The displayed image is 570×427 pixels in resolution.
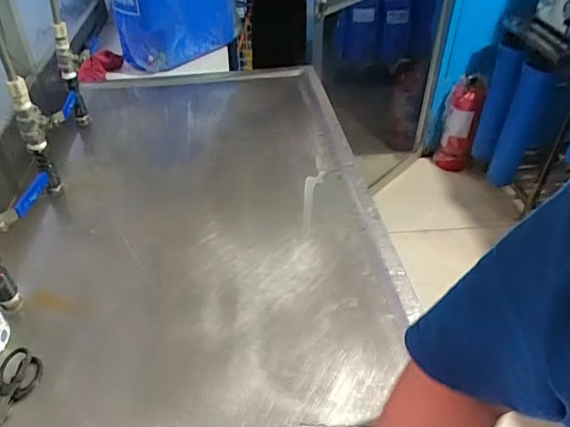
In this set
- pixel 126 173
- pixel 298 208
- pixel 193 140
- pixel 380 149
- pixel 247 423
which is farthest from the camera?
pixel 380 149

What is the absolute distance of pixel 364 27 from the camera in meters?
2.73

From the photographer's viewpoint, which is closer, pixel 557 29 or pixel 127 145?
pixel 127 145

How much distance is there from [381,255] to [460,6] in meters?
1.67

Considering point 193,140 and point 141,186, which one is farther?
point 193,140

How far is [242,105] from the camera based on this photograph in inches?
44.25

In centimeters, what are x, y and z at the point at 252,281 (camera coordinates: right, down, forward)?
(-4.5, 9.4, 64.5)

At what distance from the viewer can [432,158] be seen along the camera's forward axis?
7.981 feet

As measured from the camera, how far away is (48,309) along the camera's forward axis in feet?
1.98

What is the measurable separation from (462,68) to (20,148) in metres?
2.08

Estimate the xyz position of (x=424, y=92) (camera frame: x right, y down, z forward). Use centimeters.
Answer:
(67.9, -59.2, 235.4)

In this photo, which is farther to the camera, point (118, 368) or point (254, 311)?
point (254, 311)

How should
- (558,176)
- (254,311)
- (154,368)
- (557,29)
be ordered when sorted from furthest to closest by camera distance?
1. (558,176)
2. (557,29)
3. (254,311)
4. (154,368)

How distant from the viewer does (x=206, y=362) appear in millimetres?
550

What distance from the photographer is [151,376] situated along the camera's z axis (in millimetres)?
528

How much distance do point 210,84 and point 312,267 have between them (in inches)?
23.46

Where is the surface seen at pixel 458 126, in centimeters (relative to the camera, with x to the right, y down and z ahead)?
(80.6, -40.7, 225.4)

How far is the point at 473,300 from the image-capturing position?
0.985ft

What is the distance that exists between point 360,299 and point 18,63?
2.895ft

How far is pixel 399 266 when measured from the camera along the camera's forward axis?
657 millimetres

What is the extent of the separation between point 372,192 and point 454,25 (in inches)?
30.65

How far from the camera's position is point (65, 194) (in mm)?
798

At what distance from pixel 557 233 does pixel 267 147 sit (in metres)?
0.69
